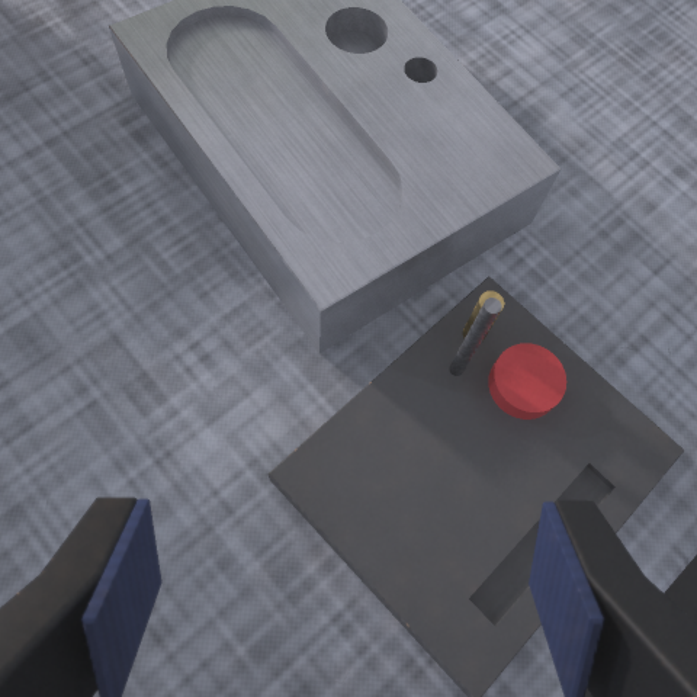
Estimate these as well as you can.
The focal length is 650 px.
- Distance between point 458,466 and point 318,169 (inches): 4.3 in
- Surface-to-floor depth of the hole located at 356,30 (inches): 0.4 in
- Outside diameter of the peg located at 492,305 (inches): 0.2 in
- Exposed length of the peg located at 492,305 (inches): 1.9 in
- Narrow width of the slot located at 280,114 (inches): 1.6 in
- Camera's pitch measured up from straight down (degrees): 23°
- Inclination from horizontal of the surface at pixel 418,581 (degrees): 0°
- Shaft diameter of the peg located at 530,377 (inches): 0.9 in
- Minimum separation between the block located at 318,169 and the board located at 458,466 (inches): 0.5 in
